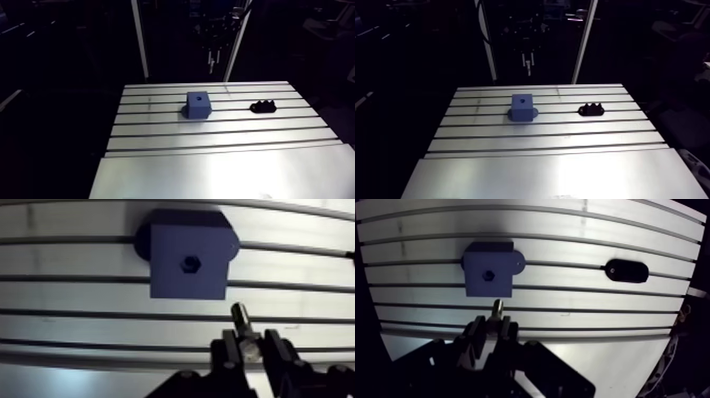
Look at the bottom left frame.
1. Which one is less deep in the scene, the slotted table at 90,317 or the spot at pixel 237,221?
spot at pixel 237,221
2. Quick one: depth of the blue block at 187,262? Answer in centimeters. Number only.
31.1
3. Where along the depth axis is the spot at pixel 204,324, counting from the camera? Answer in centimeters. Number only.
41.8
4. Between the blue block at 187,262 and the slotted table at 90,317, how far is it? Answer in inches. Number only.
6.7
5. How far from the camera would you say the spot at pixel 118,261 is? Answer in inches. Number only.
14.8
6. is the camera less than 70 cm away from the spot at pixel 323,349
yes
